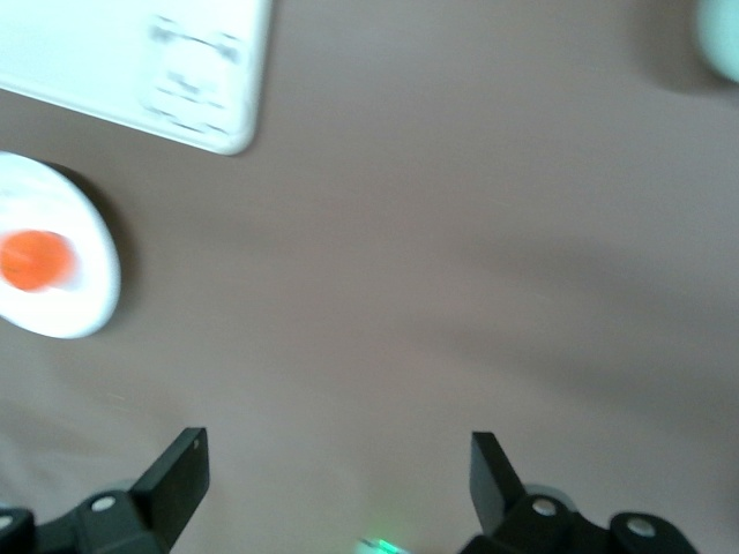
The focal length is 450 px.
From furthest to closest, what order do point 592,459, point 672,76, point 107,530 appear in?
point 592,459, point 672,76, point 107,530

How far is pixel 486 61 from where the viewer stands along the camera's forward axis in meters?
0.396

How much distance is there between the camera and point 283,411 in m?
0.577

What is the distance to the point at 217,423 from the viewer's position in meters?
0.607

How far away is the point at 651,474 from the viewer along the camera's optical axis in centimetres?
50.0

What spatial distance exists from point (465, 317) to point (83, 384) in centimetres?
54.8

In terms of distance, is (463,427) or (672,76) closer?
(672,76)

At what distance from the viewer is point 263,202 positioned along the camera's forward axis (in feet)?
1.589

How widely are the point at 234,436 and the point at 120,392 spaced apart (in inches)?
6.95

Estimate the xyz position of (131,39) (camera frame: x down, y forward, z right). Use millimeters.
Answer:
(-242, 448, -245)

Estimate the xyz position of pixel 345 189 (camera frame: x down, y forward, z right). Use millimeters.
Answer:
(-92, 461, -27)

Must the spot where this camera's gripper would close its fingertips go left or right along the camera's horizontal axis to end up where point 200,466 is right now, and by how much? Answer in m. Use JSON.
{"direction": "left", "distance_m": 0.045}

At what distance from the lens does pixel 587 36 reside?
37.4cm

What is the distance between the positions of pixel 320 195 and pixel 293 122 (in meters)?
0.077

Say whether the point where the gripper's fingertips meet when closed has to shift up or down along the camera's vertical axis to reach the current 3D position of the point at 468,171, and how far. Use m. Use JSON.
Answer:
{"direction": "up", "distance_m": 0.163}

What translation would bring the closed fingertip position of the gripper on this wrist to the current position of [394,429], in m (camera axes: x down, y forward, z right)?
(0.127, 0.387, 0.038)

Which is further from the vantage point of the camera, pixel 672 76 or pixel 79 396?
pixel 79 396

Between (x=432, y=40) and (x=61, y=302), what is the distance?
52.8 centimetres

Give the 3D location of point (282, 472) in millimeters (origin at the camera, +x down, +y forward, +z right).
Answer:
(268, 614, -124)

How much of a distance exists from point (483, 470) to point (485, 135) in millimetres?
352

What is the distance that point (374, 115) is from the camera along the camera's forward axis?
0.431 m

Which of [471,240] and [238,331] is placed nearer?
[471,240]

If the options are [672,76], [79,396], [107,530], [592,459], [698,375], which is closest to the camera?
[107,530]

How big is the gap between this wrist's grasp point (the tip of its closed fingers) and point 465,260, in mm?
326

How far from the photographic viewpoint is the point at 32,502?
754 mm

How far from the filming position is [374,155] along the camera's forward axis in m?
0.443

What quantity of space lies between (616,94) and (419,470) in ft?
1.532
